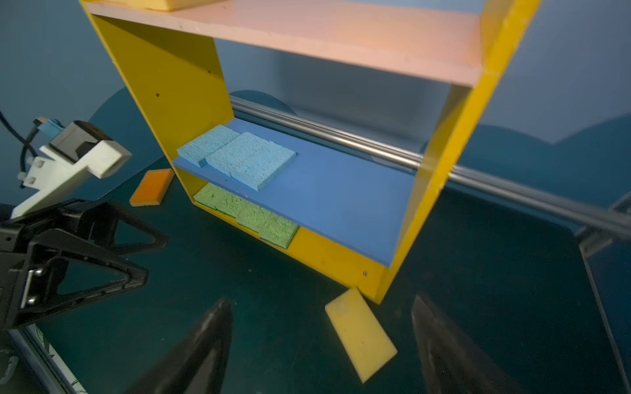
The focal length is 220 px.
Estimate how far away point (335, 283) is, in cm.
45.6
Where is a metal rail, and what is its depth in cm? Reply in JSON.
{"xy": [572, 214], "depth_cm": 50.6}
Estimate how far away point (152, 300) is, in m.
0.43
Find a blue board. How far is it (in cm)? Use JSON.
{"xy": [345, 196], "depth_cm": 42.4}
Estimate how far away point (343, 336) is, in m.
0.38
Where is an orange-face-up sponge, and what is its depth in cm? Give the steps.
Location: (150, 192)
Opposite edges: (142, 205), (164, 169)
Apparent span = √((164 - 142)² + (205 - 169)²) = 42 px
Physical span ≈ 11.7 cm
Depth = focal length × physical span / apparent span = 220 × 11.7 / 42 = 61.3 cm
